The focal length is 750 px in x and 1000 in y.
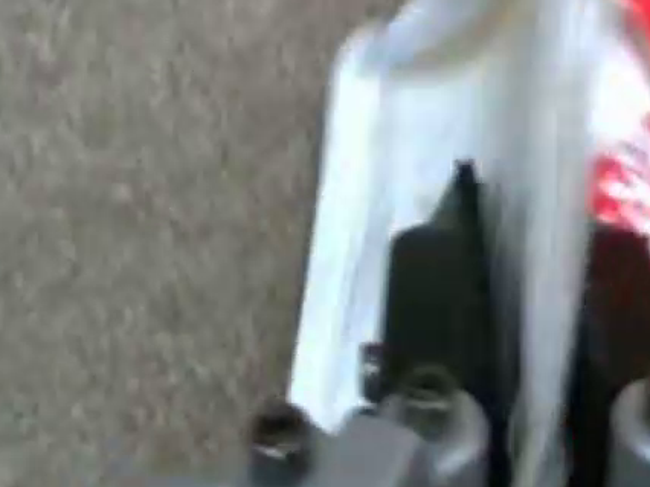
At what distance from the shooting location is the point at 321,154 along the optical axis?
147 millimetres

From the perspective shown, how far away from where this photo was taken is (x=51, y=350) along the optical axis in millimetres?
132

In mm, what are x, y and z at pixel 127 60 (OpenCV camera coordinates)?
(-37, -27, 151)

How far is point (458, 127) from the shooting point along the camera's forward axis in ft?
0.44

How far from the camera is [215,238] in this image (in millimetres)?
141

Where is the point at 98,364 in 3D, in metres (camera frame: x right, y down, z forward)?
(-0.037, 0.015, 0.132)

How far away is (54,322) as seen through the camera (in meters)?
0.13

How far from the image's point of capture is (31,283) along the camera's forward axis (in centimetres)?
13.6

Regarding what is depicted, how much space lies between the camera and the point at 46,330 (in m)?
0.13

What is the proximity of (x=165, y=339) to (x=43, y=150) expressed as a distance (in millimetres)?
36

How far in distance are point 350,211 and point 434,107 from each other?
0.071 ft

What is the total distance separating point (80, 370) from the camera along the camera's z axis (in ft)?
0.43

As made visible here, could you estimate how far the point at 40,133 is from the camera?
145mm

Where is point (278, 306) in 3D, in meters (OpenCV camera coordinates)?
(-0.008, 0.008, 0.137)
